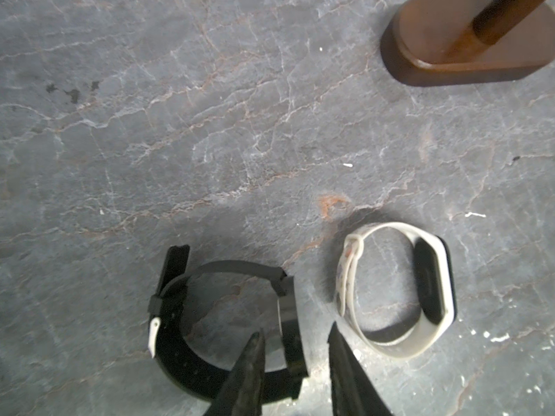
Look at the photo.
Estimate the left/right move needed to align the gripper with the black watch at <173, 345>. [centimeters] Return JSON. Positive means right.
=> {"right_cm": -5.7}
Project the fingertip-to-black watch at <173, 345> vector onto the approach axis: how long is it in centimeters? Return JSON.
=> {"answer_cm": 0.7}
